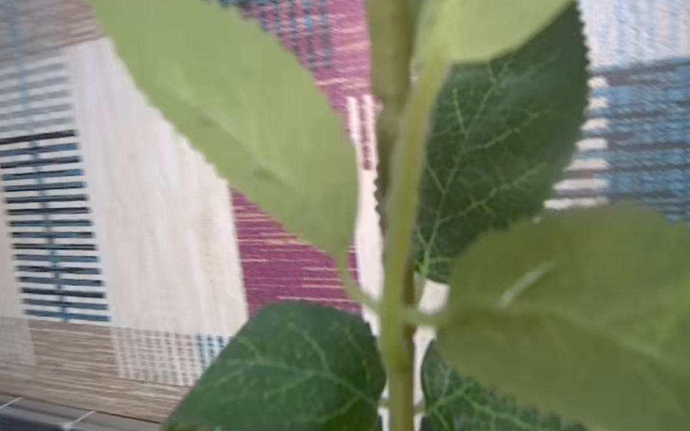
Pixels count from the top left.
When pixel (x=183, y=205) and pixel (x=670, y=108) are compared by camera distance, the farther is pixel (x=183, y=205).
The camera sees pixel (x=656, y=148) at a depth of 0.274 m.
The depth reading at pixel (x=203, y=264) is 0.496 m.
